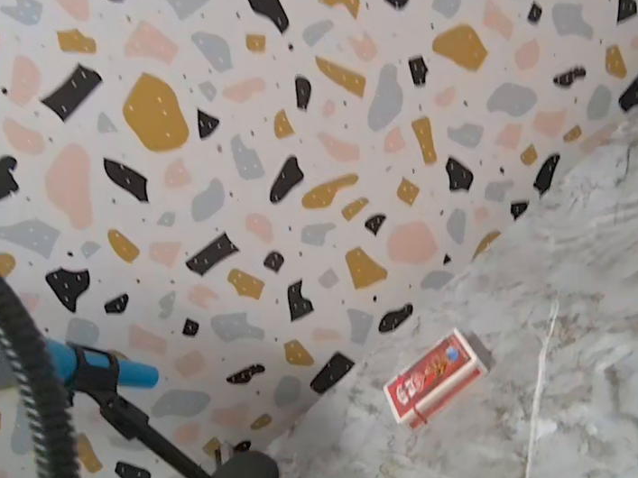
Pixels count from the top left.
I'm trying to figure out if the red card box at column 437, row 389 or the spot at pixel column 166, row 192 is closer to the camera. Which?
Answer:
red card box at column 437, row 389
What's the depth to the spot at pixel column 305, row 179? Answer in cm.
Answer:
68.4
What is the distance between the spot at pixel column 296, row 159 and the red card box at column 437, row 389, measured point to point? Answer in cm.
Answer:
28.7
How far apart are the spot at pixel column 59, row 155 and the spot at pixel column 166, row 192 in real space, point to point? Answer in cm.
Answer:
9.6
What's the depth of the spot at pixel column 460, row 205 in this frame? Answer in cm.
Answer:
72.0
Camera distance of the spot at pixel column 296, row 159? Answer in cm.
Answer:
67.8
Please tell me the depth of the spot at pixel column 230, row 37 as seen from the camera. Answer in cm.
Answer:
64.5
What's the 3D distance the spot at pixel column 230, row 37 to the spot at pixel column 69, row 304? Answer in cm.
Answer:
29.7
